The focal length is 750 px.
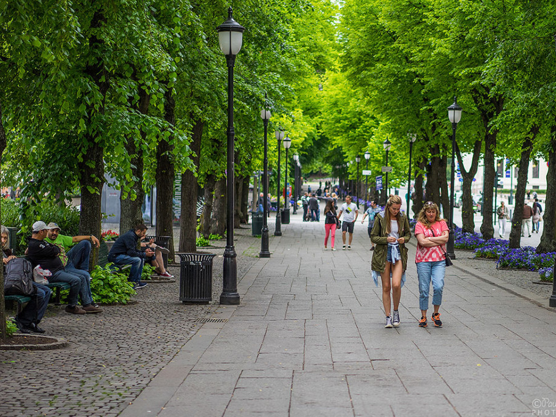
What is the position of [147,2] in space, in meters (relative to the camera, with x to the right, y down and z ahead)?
(-1.97, -3.12, 11.40)

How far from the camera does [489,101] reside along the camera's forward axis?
25.0m

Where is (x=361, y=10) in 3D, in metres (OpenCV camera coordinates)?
(3.40, -8.11, 30.60)

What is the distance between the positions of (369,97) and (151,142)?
21.0 meters

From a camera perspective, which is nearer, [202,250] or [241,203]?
[202,250]

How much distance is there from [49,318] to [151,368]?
11.9 ft

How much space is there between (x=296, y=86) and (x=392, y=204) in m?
25.6

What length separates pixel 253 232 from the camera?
32.7 m

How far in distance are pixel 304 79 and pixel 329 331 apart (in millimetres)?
27554

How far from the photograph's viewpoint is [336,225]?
87.7 feet

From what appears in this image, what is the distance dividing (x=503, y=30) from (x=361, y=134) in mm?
29448

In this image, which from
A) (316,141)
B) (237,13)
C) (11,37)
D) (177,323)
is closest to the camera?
(11,37)

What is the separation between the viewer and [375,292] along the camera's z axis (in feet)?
47.0

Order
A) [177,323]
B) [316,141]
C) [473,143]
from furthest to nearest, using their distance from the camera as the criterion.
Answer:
[316,141] > [473,143] > [177,323]

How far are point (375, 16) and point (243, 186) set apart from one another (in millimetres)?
14603

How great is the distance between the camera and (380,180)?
144 feet

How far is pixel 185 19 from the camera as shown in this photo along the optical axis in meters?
12.3

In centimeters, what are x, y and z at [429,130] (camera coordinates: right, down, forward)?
(603, -310, 2974)

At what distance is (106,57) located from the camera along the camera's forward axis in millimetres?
11391

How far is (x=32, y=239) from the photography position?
10.7m

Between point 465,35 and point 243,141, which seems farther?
point 243,141

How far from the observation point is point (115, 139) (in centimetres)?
1129

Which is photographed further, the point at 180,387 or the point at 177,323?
the point at 177,323
